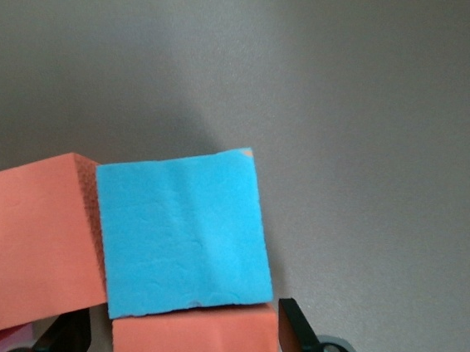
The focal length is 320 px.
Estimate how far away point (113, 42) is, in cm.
19.6
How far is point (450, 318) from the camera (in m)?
0.174
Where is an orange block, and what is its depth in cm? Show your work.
Location: (197, 348)
Edge pixels: (113, 349), (278, 343)
Size in pixels = √((278 - 113)² + (349 - 343)²) = 165 px
True size ≈ 6.2 cm
Distance from the camera = focal length × true size / size in pixels = 320 × 6.2 / 165 = 12.0 cm
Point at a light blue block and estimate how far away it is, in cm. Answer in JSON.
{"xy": [179, 236], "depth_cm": 12.2}
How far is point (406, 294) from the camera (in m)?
0.176
